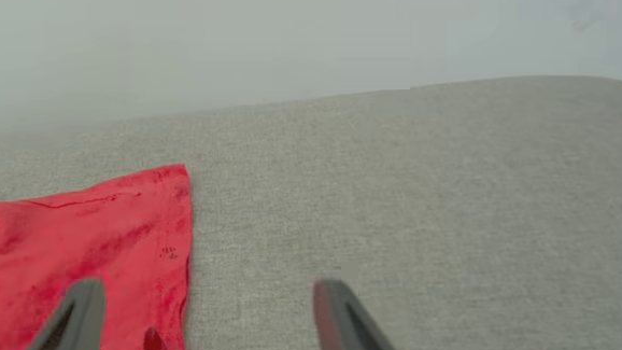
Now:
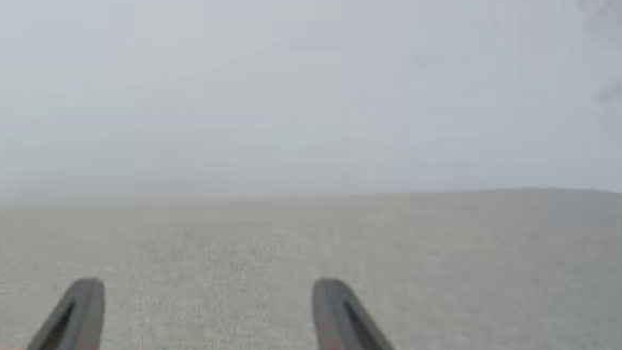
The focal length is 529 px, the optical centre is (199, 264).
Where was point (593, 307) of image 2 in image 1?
[575, 184]
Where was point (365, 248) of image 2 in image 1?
[321, 144]
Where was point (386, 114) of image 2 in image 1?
[341, 16]
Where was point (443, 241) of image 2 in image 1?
[407, 132]
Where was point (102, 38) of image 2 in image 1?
out of view
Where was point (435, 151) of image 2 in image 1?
[394, 56]
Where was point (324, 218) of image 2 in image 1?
[275, 119]
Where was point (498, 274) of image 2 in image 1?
[469, 158]
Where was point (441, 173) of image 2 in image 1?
[402, 82]
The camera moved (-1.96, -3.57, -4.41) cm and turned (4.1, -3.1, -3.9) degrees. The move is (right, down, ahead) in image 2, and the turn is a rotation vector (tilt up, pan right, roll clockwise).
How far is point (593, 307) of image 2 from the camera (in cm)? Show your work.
Match in image 1: (575, 184)
Lens distortion: too large to triangulate
Estimated depth ≈ 32.0 cm
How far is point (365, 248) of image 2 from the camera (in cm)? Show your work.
Match in image 1: (321, 144)
Lens distortion: small
Corrected for the turn = (321, 144) rotated by (-4.1, 3.1, 3.9) degrees = (356, 191)
Disparity in y = 191 - 248 = -57 px
Pixels from centre = 191 - 264 = -73 px
Depth = (focal length * move down - pixels from centre * move ahead) / disparity = (529 * (-3.57) - (-73) * (-4.41)) / (-57) = (-1888.53 - 321.93) / (-57) = -2210.46 / (-57) = 38.8 cm
